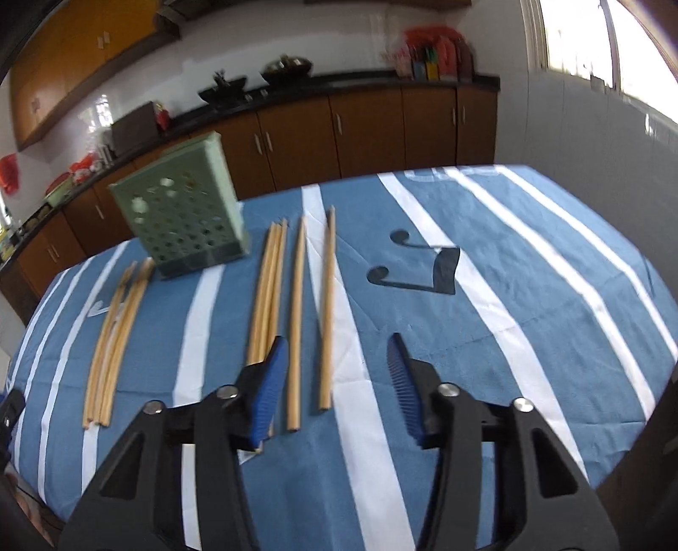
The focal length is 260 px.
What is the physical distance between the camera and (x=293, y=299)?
233 millimetres

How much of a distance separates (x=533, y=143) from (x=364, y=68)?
1280 millimetres

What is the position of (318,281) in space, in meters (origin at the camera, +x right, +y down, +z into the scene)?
(-0.020, 0.006, 0.252)

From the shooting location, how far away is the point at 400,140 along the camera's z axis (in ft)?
4.494

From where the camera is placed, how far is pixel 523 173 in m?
0.424

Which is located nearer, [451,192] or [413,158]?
[451,192]

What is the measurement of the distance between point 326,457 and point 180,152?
28.2 centimetres

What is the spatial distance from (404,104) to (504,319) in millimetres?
1465

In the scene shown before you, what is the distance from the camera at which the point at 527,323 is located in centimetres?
18.0

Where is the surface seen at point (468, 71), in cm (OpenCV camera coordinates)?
(92.7, -145.5, 126.4)

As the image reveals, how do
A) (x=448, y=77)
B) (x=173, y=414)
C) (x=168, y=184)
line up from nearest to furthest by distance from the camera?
(x=173, y=414), (x=168, y=184), (x=448, y=77)

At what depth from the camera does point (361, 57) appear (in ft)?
4.628

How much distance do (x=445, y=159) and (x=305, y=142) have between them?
2.992ft

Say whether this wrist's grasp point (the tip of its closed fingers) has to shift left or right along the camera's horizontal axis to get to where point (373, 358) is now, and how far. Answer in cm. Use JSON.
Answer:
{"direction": "right", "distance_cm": 2.4}

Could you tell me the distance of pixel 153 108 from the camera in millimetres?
1223

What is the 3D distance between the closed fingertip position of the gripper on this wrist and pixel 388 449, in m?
0.077

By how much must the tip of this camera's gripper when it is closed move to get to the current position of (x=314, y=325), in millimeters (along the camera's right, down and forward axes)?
(-21, 5, 84)

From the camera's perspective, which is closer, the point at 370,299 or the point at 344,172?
the point at 370,299

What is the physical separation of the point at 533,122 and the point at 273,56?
68.78 inches

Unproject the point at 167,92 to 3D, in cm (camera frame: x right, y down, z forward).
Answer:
(-122.5, -131.0, 121.5)

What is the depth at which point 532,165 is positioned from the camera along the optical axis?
1211 millimetres

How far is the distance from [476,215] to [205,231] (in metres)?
0.340

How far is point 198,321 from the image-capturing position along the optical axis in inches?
9.07

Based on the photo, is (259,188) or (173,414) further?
(259,188)

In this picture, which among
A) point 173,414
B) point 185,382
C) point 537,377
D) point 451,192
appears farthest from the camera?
point 451,192

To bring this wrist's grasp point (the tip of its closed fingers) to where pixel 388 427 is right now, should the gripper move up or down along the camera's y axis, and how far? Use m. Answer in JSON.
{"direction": "down", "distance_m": 0.060}

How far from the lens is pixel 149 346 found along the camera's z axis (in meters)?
0.211
